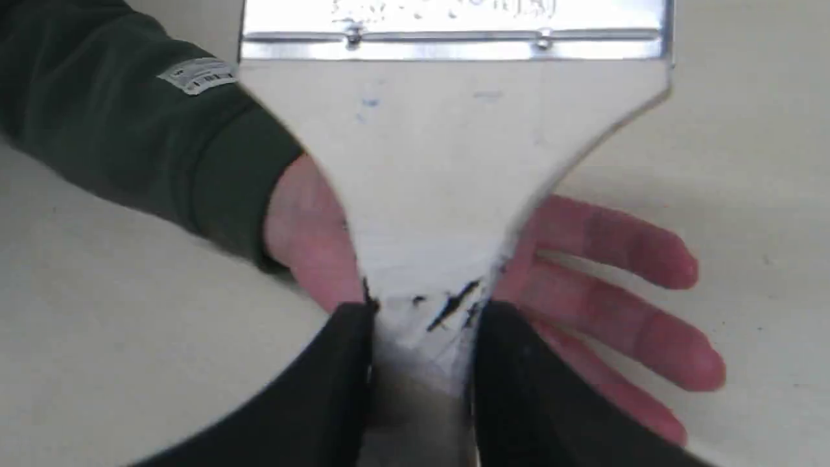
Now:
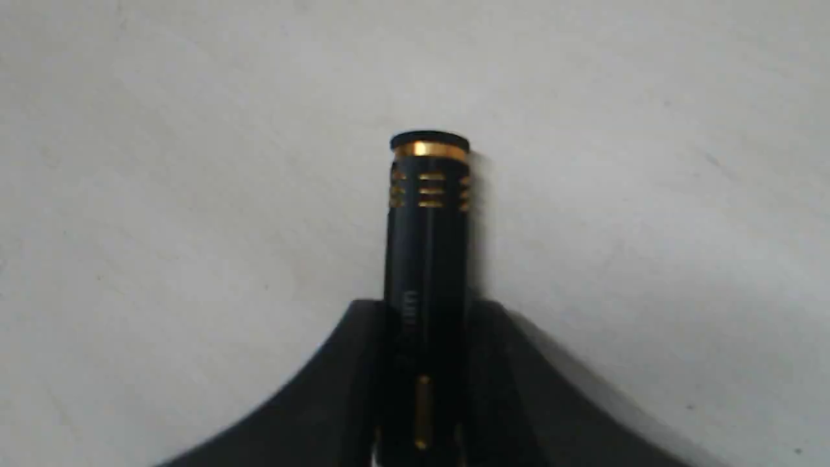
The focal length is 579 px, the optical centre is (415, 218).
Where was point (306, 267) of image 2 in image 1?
out of view
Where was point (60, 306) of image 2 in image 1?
out of view
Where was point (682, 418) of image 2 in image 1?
out of view
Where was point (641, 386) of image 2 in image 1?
out of view
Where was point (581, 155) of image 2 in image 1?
out of view
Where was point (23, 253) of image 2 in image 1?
out of view
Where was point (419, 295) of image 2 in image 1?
moved
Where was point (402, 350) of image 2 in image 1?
on the gripper
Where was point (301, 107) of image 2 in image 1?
out of view
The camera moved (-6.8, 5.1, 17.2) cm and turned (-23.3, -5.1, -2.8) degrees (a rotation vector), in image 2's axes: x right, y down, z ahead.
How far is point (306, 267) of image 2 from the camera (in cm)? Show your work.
Same point in image 1: out of view, so can't triangulate
Depth ≈ 13.6 cm
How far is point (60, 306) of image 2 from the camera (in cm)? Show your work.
Same point in image 1: out of view, so can't triangulate
Depth ≈ 16.5 cm
